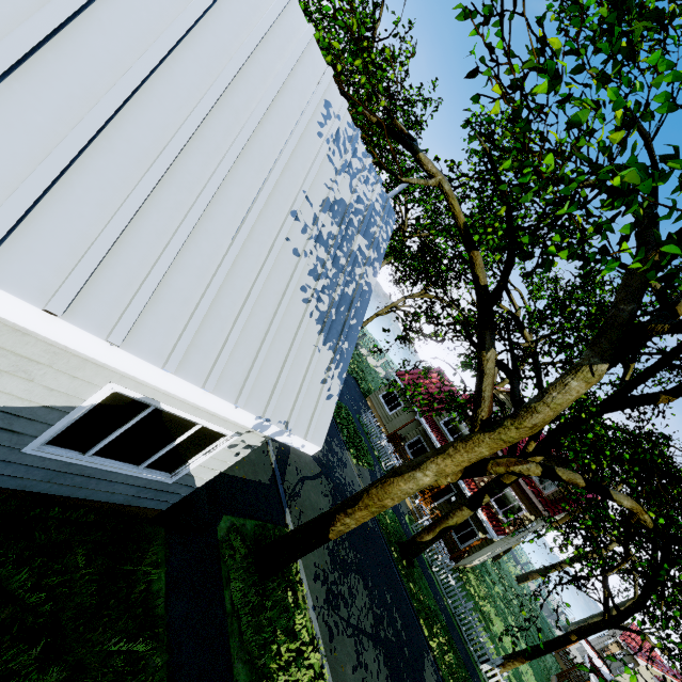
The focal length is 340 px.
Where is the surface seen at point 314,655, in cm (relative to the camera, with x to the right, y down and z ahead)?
(-58, 678, 735)

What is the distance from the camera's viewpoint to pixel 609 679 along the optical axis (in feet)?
99.0

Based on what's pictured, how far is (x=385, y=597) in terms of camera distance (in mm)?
11603

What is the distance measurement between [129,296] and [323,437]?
3.39 m

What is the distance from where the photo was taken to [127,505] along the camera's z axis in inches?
208

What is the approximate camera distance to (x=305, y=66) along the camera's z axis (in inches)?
179

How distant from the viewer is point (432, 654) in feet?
39.3

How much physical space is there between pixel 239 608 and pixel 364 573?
6306 mm

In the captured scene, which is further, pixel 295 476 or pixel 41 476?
pixel 295 476

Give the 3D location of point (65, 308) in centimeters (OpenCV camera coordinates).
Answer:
(-198, -23, 245)

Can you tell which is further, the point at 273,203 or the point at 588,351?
the point at 588,351

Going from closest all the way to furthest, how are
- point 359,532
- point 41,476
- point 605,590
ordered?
point 41,476
point 359,532
point 605,590

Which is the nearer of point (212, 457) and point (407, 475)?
point (212, 457)

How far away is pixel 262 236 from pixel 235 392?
1.84m

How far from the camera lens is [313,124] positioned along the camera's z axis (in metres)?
4.72

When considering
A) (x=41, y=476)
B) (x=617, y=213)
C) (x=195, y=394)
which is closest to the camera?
(x=617, y=213)

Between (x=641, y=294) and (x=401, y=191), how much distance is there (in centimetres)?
869

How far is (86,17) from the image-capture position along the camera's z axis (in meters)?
2.52

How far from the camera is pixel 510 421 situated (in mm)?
6000

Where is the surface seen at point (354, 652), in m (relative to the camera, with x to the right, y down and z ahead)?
(0.35, 7.78, 8.52)

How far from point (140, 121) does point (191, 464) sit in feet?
14.4

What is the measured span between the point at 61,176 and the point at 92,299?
88cm

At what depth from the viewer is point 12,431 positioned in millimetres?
3579
